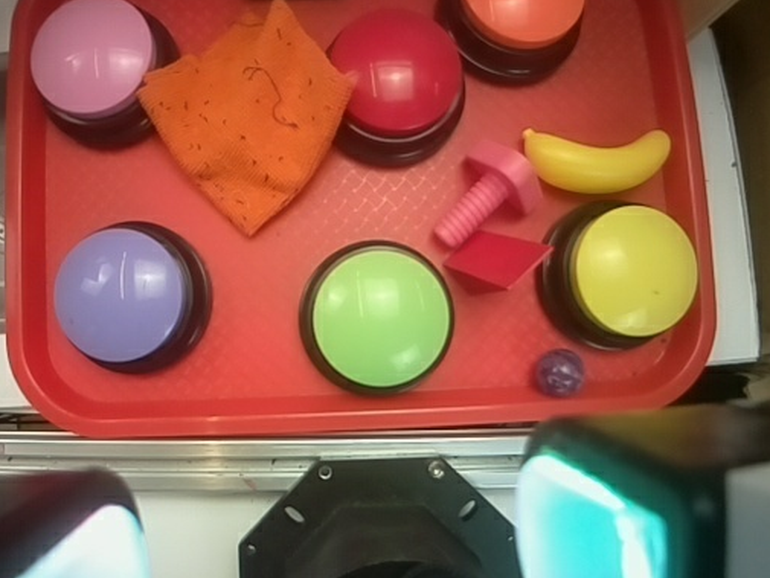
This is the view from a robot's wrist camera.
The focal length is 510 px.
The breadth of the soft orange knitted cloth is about 10 centimeters.
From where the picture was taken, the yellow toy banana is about 28 centimeters away.
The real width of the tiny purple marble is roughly 3 centimeters.
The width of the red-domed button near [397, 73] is 6 centimeters.
